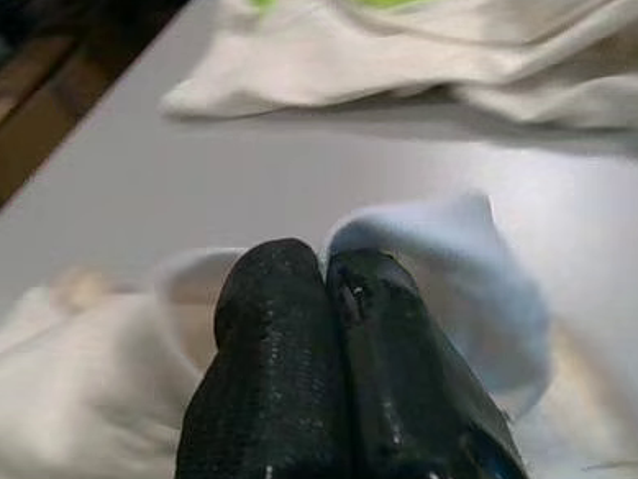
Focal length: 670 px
**Find the difference in distance from the camera, the spot at pixel (632, 107) versus the spot at pixel (350, 304). Give it in centimeters. No need to be exact.**
~25cm

**Find the difference in distance from the camera, the spot at pixel (622, 68) versus the spot at pixel (565, 348). Give it in centimeters. No need to be exact.**
~8cm

**Find the difference in distance from the camera, the spot at pixel (314, 164) versus the spot at pixel (463, 261). Give it in centimeters. No need to be exact.**
~34cm

**Give me the depth of the spot at pixel (379, 325). Give it in centimeters. No need to be exact.**
~7cm

**Any idea how far the spot at pixel (350, 304) is from the spot at pixel (622, 68)? Give it in centimeters. No need to be exact.**
~32cm

**Taking depth into account, what's the distance between the spot at pixel (463, 261) and the spot at pixel (379, 325)? Give it in centimeters. No need to be exact.**
~3cm

